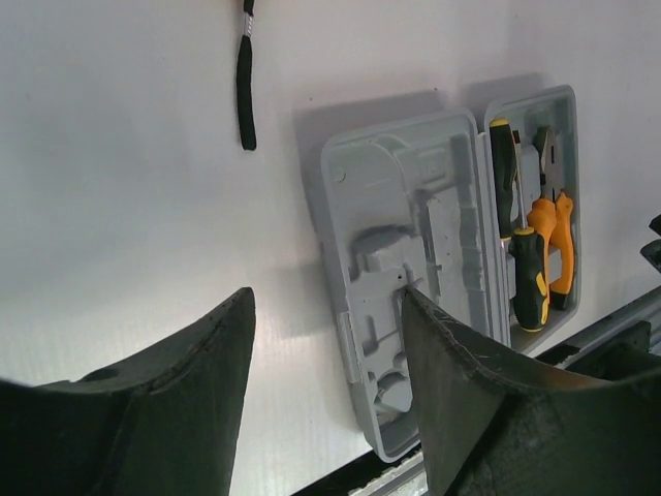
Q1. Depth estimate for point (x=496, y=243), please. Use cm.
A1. About 28.0 cm.

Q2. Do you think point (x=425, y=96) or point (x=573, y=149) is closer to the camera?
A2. Point (x=425, y=96).

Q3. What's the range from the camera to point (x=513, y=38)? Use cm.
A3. About 29.8 cm.

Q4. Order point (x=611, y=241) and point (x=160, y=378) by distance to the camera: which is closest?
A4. Point (x=160, y=378).

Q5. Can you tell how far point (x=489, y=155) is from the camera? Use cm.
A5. About 26.3 cm.

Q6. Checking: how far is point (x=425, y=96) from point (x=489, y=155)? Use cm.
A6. About 5.7 cm.

